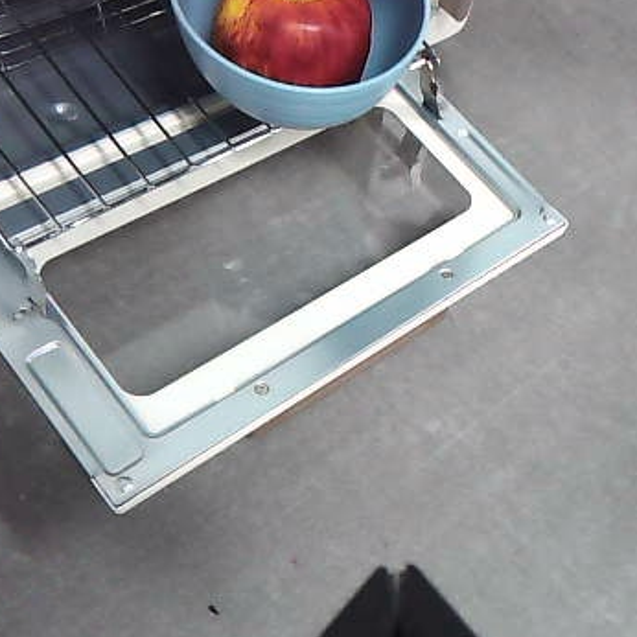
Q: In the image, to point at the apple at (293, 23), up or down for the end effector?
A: It has to go up to point at the apple at (293, 23).
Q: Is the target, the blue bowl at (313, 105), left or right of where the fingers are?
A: Should be left.
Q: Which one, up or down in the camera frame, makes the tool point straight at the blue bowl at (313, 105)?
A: Up.
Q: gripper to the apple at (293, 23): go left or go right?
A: Pretty sure it's left.
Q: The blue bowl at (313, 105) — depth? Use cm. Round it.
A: Roughly 40 centimeters from the viewpoint.
